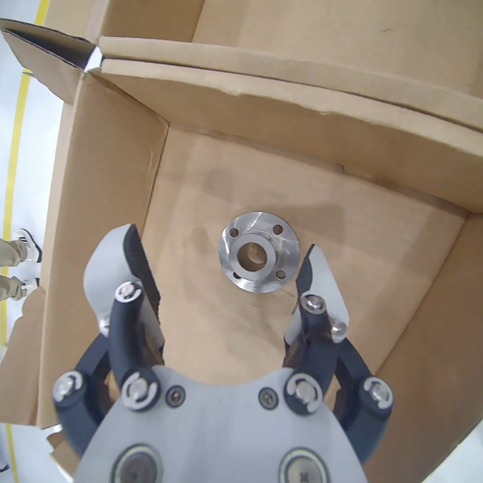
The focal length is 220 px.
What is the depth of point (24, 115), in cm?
121.3
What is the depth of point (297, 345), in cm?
7.7
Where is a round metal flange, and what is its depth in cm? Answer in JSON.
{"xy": [258, 247], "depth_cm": 14.4}
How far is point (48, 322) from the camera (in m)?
0.159
